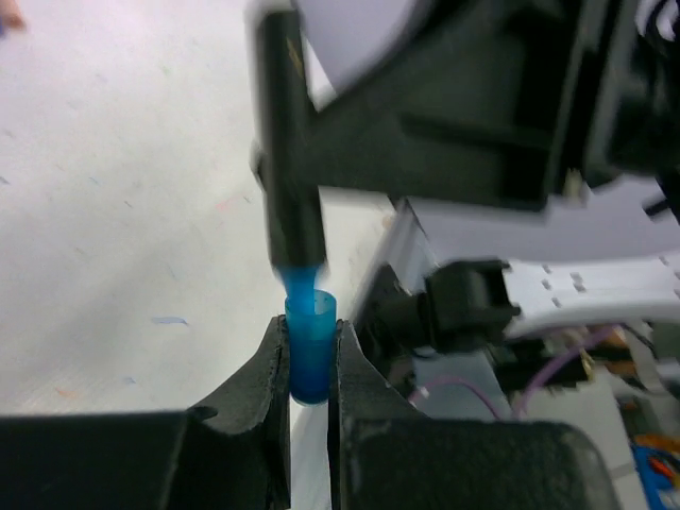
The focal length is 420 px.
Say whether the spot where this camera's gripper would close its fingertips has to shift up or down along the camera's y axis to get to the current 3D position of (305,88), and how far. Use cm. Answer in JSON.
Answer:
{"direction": "up", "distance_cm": 7.0}

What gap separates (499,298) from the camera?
0.387 meters

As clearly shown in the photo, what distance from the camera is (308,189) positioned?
4.41 inches

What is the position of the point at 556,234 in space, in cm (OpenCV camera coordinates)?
(33.8, -3.9, 66.5)

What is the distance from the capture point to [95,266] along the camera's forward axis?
23.2 centimetres

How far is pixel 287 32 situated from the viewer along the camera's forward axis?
0.103 meters

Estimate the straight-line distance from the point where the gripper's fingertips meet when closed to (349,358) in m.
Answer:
0.048

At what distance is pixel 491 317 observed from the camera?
0.378 metres

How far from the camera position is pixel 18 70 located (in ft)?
0.745

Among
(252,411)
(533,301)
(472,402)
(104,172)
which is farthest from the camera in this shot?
(472,402)

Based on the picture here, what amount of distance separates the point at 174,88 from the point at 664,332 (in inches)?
32.89

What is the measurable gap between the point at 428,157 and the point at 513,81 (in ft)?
0.121

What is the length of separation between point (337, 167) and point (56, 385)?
0.185 meters

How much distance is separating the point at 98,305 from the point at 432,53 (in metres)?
0.214

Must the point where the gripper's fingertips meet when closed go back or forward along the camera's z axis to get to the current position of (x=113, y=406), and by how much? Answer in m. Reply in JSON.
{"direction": "forward", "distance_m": 0.070}

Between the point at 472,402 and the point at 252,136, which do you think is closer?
the point at 252,136

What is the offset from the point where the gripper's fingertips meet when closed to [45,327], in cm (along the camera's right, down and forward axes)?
(-14.1, 1.0, 5.4)

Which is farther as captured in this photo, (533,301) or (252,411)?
(533,301)

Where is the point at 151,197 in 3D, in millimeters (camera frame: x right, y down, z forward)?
(-132, -41, 278)

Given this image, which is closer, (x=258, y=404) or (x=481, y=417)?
(x=258, y=404)

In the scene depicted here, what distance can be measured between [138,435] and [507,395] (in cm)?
98.2

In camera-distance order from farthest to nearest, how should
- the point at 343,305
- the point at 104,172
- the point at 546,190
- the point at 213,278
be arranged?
the point at 343,305, the point at 213,278, the point at 104,172, the point at 546,190

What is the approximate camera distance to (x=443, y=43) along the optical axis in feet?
0.370

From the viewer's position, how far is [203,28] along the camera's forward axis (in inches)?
14.90

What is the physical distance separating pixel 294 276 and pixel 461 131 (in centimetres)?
6.5

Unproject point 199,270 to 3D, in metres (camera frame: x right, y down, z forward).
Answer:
(-0.105, 0.009, 0.295)

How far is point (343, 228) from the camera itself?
19.60 inches
